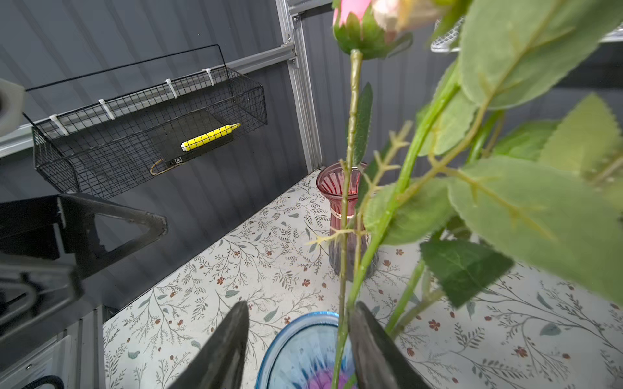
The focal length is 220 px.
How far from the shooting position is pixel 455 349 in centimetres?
33.2

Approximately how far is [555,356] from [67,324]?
3.019ft

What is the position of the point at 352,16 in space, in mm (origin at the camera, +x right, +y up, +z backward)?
(30, 91, -122)

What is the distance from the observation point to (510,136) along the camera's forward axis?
0.089 meters

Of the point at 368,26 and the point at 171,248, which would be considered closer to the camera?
the point at 368,26

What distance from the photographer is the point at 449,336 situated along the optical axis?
0.346 metres

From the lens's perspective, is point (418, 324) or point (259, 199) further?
point (259, 199)

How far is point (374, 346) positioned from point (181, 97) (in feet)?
1.899

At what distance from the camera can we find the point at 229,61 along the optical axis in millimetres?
555

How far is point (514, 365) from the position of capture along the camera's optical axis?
1.003 feet

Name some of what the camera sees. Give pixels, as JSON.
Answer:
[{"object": "pink-red glass vase", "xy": [335, 206]}, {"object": "green stem", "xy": [343, 303]}, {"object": "blue-and-purple glass vase", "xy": [300, 357]}]

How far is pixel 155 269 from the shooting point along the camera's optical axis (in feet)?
1.962

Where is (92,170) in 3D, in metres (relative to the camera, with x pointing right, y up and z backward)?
(-0.410, 0.036, -0.431)

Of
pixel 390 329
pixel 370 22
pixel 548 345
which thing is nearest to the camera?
pixel 370 22

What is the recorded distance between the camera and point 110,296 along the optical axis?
0.546 m

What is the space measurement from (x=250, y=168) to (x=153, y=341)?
0.455m

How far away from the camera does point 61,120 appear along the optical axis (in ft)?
1.266

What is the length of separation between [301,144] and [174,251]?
51.9 cm
